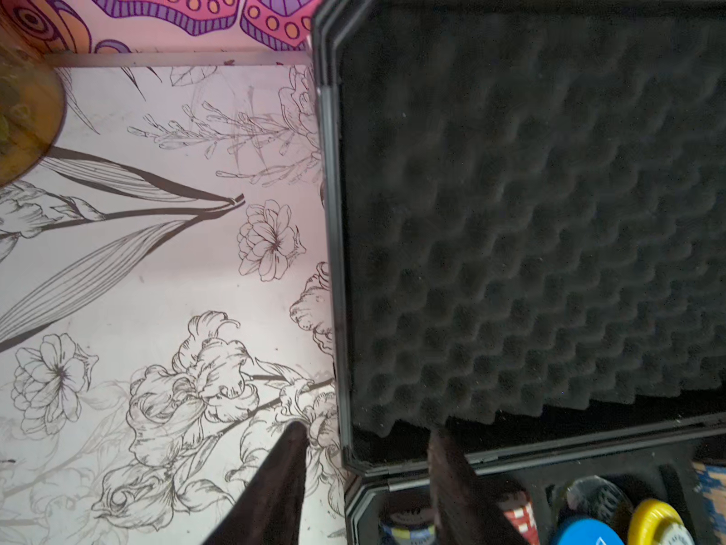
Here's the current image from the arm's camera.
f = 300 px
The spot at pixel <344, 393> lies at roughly 0.148m from the camera.
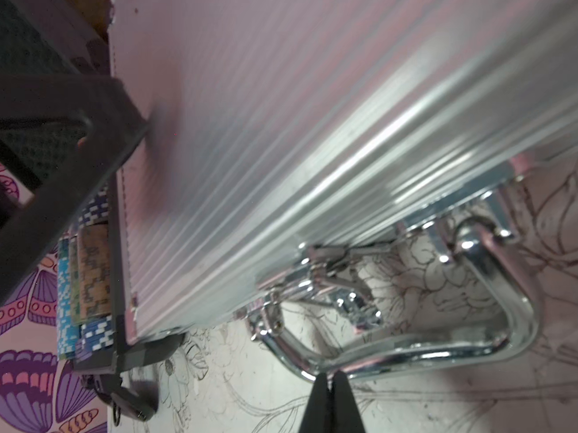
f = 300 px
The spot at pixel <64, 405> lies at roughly 0.592m from the camera.
